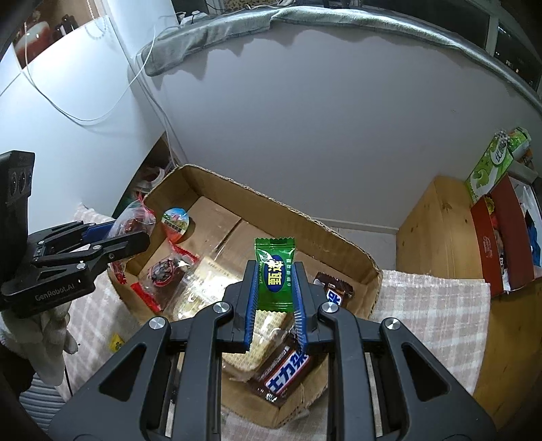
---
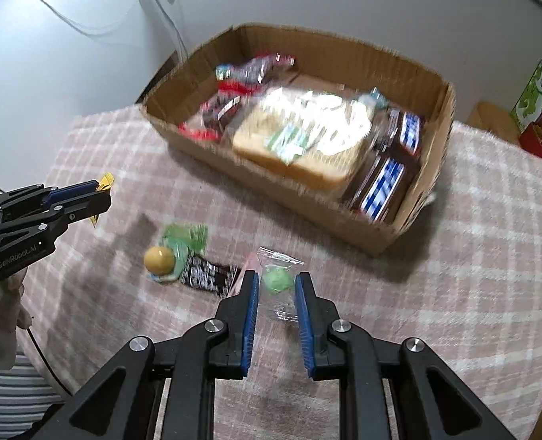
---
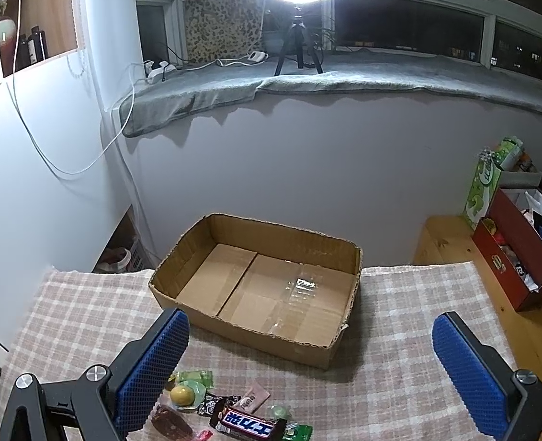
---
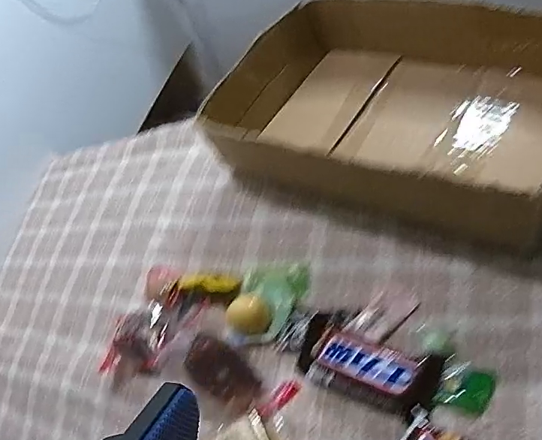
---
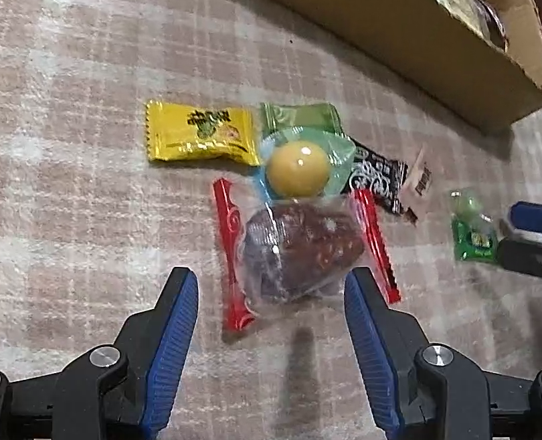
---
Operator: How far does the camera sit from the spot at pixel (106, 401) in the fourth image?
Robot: 12.2 inches
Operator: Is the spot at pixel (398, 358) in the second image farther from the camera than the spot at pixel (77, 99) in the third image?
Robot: no
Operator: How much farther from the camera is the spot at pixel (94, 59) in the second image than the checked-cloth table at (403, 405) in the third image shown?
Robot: 3.9 inches
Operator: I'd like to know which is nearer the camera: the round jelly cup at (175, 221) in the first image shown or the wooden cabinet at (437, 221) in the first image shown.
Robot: the round jelly cup
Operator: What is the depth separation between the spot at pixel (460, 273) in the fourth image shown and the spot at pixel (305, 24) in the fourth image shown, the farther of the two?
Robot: 5.8 inches
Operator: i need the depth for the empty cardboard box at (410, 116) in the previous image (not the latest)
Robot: 13.1 inches
